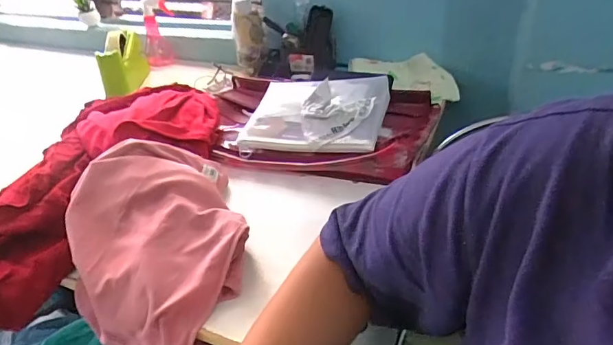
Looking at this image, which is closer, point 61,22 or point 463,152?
point 463,152

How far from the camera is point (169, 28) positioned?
3.694 ft

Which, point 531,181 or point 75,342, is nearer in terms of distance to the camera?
point 531,181

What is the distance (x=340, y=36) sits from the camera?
3.582 feet

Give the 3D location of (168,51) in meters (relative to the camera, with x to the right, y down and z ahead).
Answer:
(-0.361, -0.316, 1.121)

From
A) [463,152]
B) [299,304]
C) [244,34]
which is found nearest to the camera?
[463,152]

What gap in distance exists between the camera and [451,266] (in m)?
0.286

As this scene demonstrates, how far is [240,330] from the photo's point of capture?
438 mm

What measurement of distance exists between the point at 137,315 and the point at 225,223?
134 mm

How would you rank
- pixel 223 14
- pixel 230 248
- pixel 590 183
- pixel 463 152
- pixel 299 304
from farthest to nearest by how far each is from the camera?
1. pixel 223 14
2. pixel 230 248
3. pixel 299 304
4. pixel 463 152
5. pixel 590 183

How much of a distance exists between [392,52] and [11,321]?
4.043 feet

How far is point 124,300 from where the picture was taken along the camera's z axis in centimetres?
45.9

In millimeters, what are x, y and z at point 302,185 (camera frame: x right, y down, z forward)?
(-7, 19, 633)

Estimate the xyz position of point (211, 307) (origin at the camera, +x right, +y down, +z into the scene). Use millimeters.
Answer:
(-102, 145, 458)

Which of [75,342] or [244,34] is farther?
[244,34]

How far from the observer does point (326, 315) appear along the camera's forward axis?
0.384m

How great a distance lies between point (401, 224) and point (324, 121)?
13.90 inches

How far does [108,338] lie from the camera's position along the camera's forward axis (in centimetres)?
48.3

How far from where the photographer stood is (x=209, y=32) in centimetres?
107.7

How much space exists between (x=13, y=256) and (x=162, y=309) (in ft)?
0.704

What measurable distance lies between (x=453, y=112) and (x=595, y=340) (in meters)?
0.676

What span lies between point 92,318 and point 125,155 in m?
0.203

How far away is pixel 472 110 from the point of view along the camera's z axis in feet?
2.664
